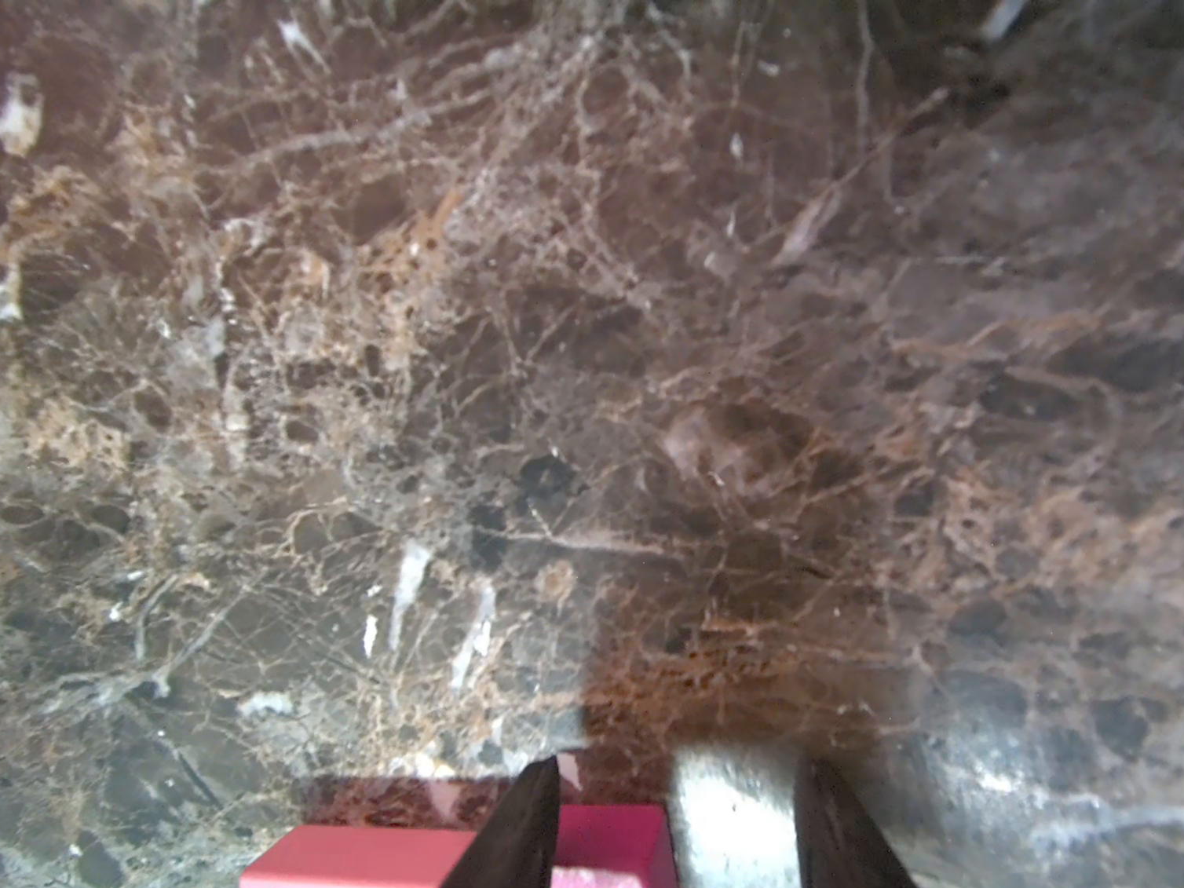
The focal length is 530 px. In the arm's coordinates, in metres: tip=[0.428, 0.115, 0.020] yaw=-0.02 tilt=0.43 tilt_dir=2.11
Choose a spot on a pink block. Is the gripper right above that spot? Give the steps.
Pink block: pixel (335, 885)
Where the gripper would land: (682, 762)
Gap right in the image: about -0.068 m
Gap up in the image: about -0.025 m
Image right, in the arm's axes = (cos(yaw), sin(yaw)) = (cos(-0.02), sin(-0.02)) = (1.000, -0.020)
Image up, in the arm's axes = (-sin(yaw), cos(yaw)) = (0.020, 1.000)
Move = gap right * image right + gap up * image up = -0.068 * (1.000, -0.020) + (-0.025) * (0.020, 1.000) = (-0.069, -0.024) m
New position = tip + move = (0.428, 0.115) + (-0.069, -0.024) = (0.359, 0.091) m
Length of the move = sqrt((-0.069)^2 + (-0.024)^2) = 0.073 m
Lined up (within 0.02 m)? 0.073 >= 0.02, so no
